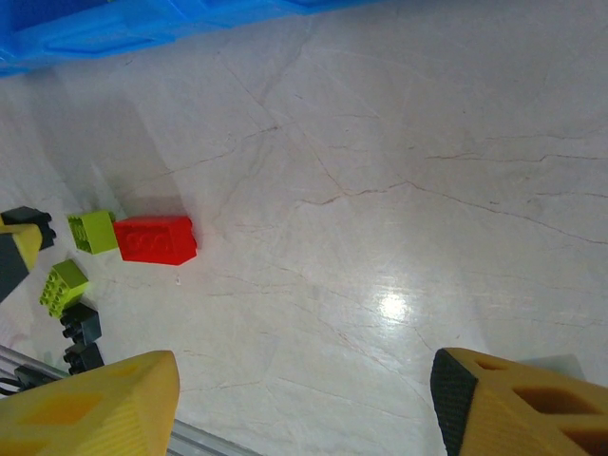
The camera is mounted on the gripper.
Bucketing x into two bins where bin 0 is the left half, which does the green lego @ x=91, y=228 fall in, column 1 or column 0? column 0
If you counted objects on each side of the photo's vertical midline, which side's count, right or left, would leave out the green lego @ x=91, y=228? right
